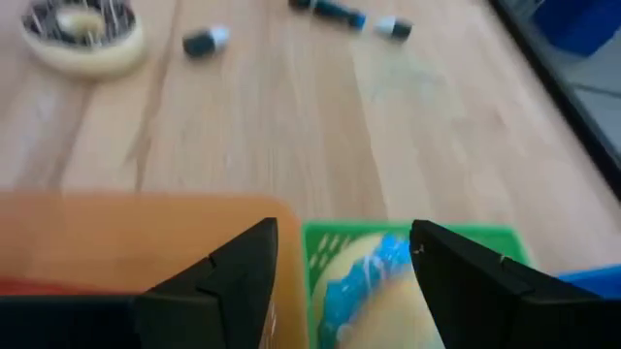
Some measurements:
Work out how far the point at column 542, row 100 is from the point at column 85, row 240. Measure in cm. 53.4 cm
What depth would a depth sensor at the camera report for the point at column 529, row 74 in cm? 45.8 cm
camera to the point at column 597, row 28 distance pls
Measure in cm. 243.6 cm
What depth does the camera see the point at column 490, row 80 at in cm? 41.7 cm
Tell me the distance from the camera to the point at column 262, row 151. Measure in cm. 25.8 cm
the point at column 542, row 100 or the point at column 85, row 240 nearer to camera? the point at column 85, row 240
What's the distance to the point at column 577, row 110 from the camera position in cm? 40.2 cm
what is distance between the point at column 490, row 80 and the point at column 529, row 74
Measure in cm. 9.5 cm
